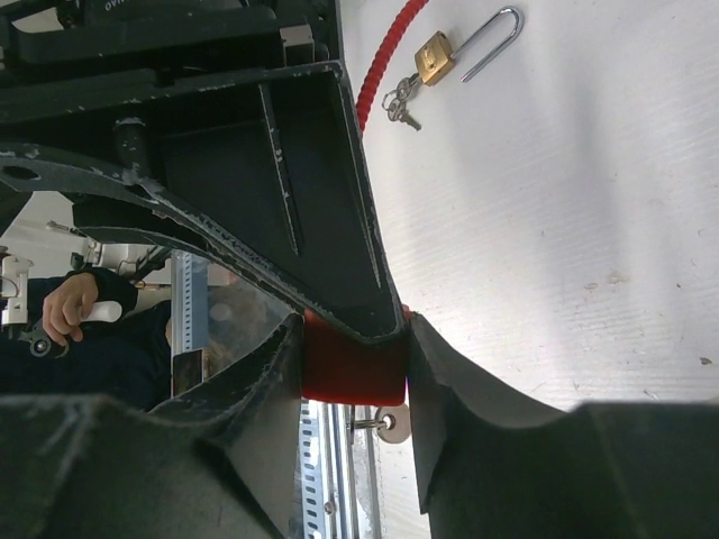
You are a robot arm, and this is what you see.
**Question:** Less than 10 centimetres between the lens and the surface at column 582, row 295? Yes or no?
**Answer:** no

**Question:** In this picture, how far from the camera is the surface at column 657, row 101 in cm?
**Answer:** 21.6 centimetres

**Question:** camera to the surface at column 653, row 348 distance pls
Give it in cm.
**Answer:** 21.1 centimetres

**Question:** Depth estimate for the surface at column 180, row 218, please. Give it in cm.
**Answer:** 12.5 centimetres

